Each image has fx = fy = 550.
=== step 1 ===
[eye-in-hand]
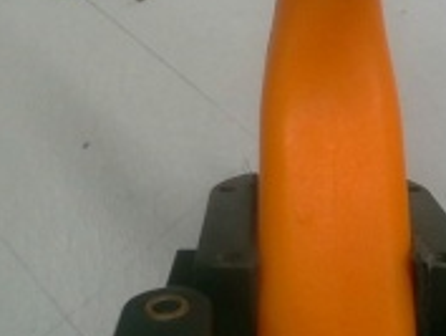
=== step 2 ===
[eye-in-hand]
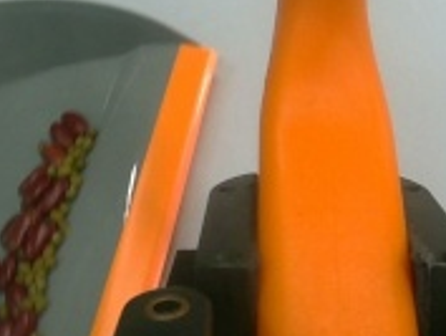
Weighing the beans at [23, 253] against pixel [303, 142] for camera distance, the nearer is pixel [303, 142].
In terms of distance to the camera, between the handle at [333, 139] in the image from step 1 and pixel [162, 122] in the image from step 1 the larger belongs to pixel [162, 122] in the image from step 1.
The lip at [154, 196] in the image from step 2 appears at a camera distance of 8 inches.
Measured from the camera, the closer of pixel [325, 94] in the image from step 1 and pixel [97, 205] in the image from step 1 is pixel [325, 94] in the image from step 1.
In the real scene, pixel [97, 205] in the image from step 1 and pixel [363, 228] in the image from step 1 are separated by 6 inches, point to point.
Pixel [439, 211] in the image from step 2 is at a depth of 4 inches.
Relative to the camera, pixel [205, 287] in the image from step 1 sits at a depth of 3 inches.
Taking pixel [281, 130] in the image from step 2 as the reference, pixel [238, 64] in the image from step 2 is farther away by 6 inches.
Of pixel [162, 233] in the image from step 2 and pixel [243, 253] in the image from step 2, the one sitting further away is pixel [162, 233] in the image from step 2.
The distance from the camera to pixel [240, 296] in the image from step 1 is 3 inches.
